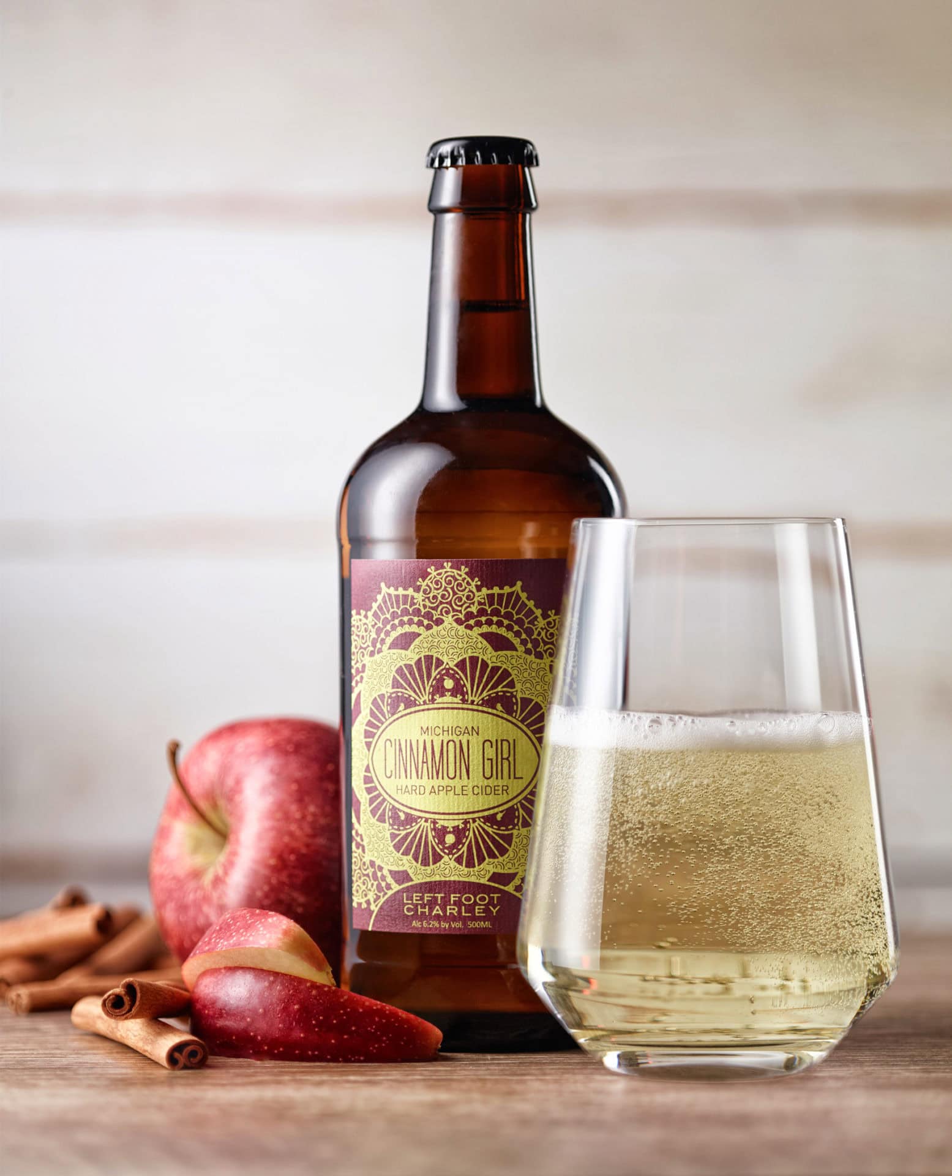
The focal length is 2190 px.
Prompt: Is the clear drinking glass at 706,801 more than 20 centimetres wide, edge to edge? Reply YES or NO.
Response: NO

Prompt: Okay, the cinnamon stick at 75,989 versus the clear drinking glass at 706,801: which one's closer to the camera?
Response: clear drinking glass

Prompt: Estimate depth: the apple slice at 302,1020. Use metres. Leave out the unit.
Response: 0.55

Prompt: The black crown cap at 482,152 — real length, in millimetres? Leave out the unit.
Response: 29

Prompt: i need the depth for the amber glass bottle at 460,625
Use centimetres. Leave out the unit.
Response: 56

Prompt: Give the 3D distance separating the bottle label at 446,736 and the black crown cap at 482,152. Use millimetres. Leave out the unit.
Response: 154

